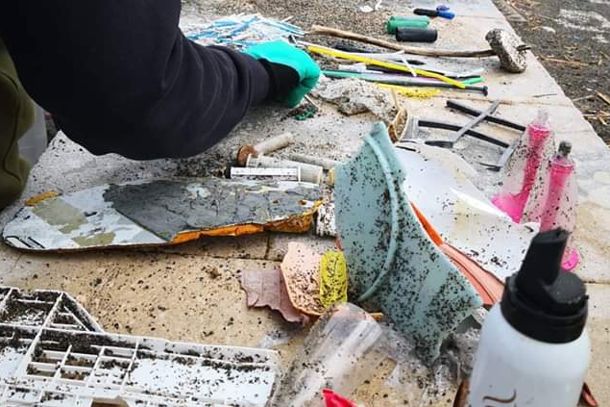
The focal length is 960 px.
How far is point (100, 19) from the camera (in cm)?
71.8
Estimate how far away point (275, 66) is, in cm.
103.0
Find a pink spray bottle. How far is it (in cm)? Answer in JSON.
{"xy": [558, 201], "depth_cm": 89.3}
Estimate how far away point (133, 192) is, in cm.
93.3
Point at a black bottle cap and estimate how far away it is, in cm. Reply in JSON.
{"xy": [546, 293], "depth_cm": 63.9}
